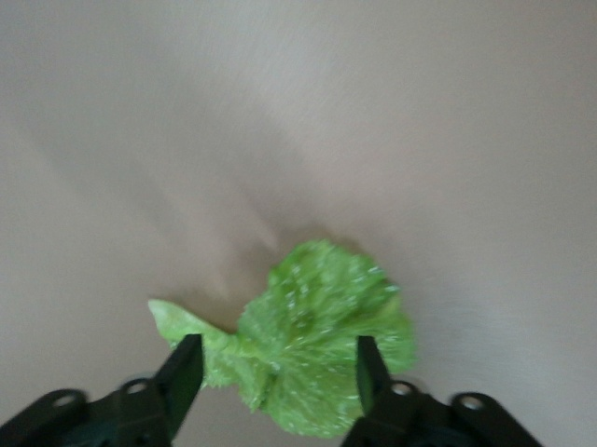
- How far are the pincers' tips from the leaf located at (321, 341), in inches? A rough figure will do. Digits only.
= 3
